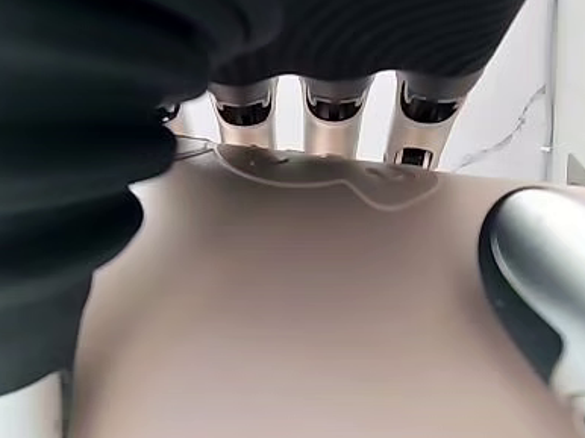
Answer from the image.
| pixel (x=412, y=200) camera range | 10 cm |
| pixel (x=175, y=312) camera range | 9 cm |
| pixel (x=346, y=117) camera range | 13 cm |
